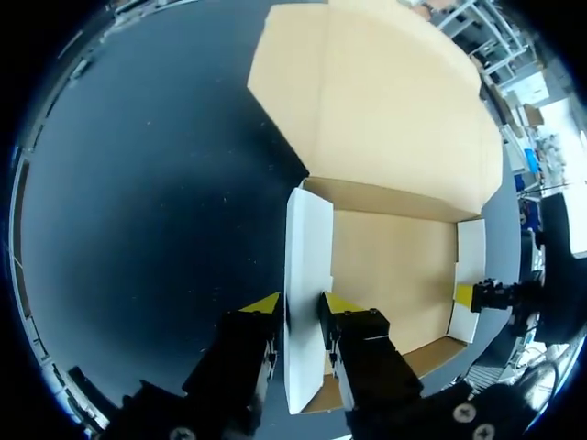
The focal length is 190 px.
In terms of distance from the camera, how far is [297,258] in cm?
9.8

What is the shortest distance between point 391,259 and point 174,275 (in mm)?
165

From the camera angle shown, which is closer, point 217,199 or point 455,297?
point 217,199

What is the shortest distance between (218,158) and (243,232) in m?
0.06

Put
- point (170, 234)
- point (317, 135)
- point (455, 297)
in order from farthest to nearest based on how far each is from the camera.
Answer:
1. point (455, 297)
2. point (170, 234)
3. point (317, 135)

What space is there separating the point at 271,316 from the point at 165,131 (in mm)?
156

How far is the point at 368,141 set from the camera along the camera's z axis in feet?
0.30

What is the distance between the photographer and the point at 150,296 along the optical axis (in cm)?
10.2

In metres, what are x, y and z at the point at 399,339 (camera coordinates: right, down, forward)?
(0.094, 0.110, 0.147)

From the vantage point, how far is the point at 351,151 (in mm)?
92

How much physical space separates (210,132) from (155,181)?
5.6 centimetres

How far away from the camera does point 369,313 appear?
0.08 meters

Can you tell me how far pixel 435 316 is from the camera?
0.522 ft

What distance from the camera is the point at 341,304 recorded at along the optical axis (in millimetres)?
92

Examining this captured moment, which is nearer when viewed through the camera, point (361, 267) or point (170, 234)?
point (170, 234)

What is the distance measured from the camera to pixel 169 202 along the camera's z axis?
0.11m

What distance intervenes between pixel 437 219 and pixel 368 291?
0.10 metres

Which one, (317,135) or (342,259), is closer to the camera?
(317,135)

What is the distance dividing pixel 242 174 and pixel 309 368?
14.0 cm

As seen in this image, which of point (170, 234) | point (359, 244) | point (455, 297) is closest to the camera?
point (170, 234)

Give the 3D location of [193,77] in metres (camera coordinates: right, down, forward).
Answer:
(-0.104, -0.143, 0.120)

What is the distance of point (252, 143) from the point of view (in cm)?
12.9

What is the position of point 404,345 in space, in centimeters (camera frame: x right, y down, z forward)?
(10.2, 11.9, 14.8)
